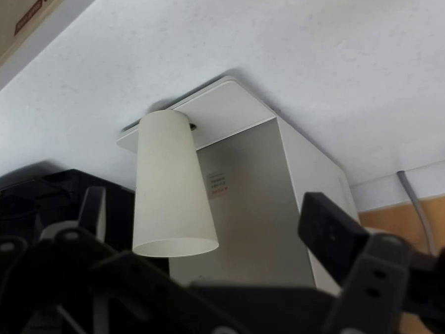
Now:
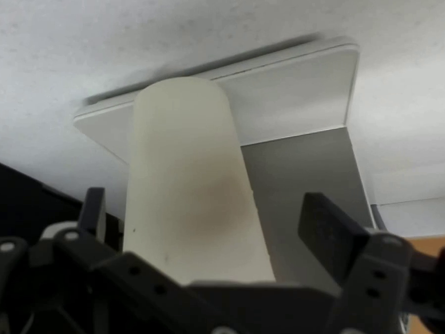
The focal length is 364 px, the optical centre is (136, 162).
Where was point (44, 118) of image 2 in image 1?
[106, 144]
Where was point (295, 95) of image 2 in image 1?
[224, 107]
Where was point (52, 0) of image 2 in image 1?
[88, 90]
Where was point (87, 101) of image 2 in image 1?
[122, 130]
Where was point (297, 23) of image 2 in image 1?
[207, 73]
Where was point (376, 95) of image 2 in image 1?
[294, 94]
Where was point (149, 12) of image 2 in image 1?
[131, 85]
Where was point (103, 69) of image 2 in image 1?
[124, 113]
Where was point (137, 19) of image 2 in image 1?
[128, 89]
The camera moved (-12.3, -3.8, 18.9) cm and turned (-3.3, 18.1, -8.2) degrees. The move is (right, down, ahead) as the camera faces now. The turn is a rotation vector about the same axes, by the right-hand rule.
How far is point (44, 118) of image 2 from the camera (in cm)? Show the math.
Match in image 1: (106, 144)
Lens distortion: small
Corrected for the turn = (106, 144) rotated by (3.3, -18.1, 8.2) degrees = (-12, 107)
Shift in x = -12 - 44 = -56 px
Pixels from centre = -12 - 136 = -148 px
Depth = (focal length × move right - pixels from centre × move ahead) / shift = (364 × (-12.3) - (-148) × 18.9) / (-56) = (-4477.2 - (-2797.2)) / (-56) = -1680 / (-56) = 30.0 cm
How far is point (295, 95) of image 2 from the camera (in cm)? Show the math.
Match in image 1: (224, 107)
Lens distortion: small
Corrected for the turn = (224, 107) rotated by (3.3, -18.1, 8.2) degrees = (116, 92)
Shift in x = 116 - 295 = -179 px
Pixels from centre = 116 - 136 = -20 px
Depth = (focal length × move right - pixels from centre × move ahead) / shift = (364 × (-12.3) - (-20) × 18.9) / (-179) = (-4477.2 - (-378)) / (-179) = -4099.2 / (-179) = 22.9 cm
